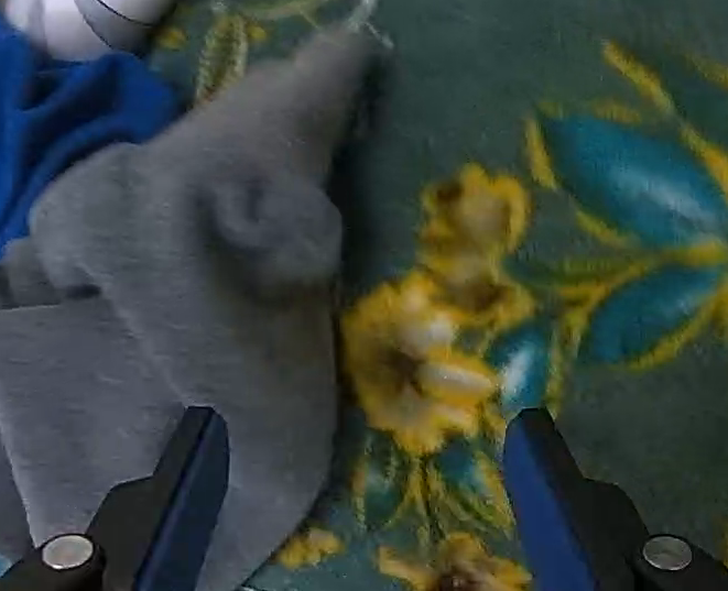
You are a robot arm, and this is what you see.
> So how much further back is the spot at <399, 134> than the spot at <563, 255>, then?
0.025 m
> distance from the spot at <399, 134> to the spot at <563, 255>?
0.051 m
> I want the one farther from the camera, the spot at <676, 546> or the spot at <567, 398>.
The spot at <567, 398>
> Seen from the camera, which is farther off, the spot at <47, 336> or the spot at <617, 406>?
The spot at <47, 336>
> From this vantage point, how far off is the spot at <319, 145>?
0.156 m
